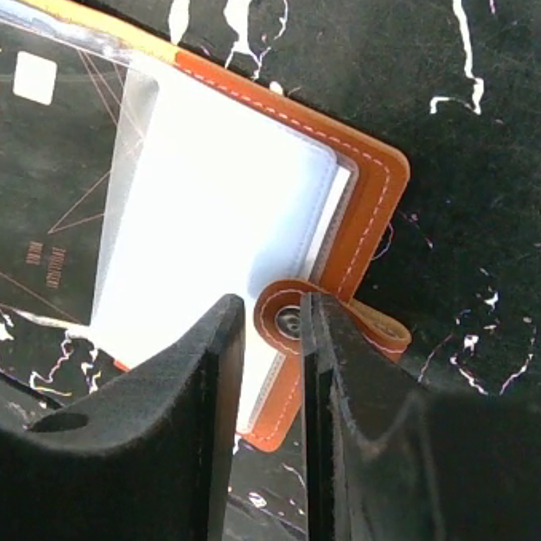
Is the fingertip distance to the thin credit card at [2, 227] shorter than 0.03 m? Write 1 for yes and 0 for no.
0
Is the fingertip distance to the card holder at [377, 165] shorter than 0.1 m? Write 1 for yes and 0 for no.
1
